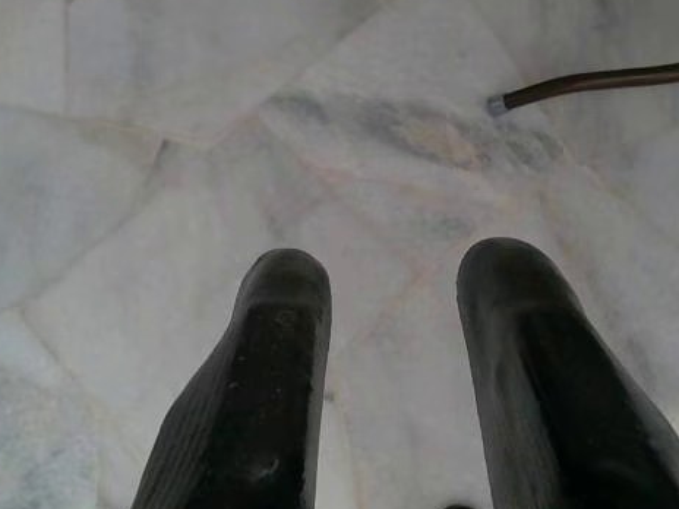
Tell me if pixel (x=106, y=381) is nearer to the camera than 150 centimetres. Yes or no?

yes

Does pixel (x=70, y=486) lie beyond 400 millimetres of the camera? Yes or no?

yes

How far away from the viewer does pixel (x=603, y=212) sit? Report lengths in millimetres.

746 millimetres

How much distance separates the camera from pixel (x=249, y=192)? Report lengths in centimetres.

78.1 centimetres

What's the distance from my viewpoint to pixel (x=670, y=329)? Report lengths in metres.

0.701 metres

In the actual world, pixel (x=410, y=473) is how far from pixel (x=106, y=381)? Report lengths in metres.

0.380 metres

